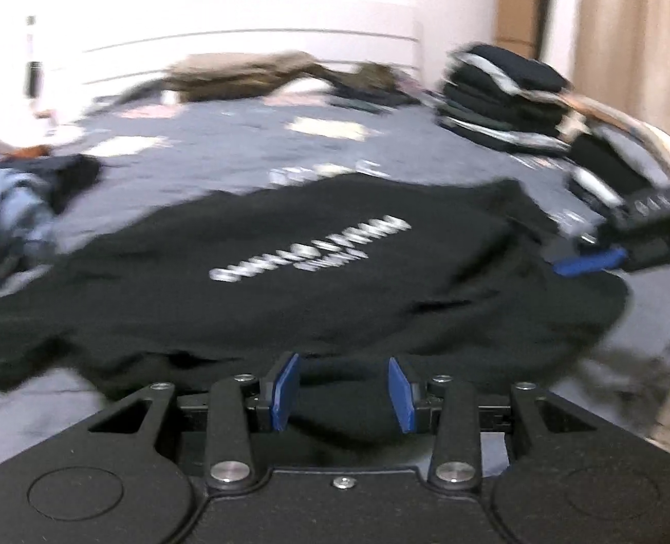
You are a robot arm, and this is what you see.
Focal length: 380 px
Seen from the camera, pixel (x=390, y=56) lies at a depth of 1801mm.
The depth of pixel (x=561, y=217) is 548mm.
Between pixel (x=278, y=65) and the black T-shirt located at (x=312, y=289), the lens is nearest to the black T-shirt located at (x=312, y=289).
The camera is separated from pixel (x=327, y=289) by 355mm.
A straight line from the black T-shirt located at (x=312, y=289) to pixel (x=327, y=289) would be 14mm long.
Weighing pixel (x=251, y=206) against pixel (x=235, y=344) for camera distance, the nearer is pixel (x=235, y=344).
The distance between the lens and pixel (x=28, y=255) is 355mm.
